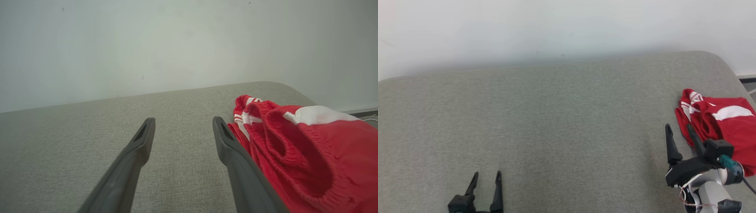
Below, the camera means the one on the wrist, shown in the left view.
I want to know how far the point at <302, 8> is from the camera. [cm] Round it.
44 cm
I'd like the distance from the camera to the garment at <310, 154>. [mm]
130 mm
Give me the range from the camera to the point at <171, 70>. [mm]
533 mm
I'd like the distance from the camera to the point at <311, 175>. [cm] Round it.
13 cm
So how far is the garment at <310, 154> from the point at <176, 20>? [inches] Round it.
19 in
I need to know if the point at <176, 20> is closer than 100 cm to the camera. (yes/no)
yes
